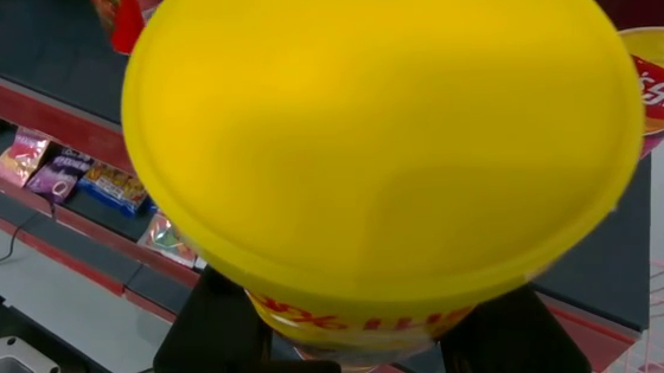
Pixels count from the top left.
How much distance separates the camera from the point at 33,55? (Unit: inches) Maybe 16.8 inches.
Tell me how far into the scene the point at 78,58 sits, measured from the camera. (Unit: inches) Estimated at 16.5 inches.
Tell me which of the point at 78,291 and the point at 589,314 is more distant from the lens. The point at 78,291.
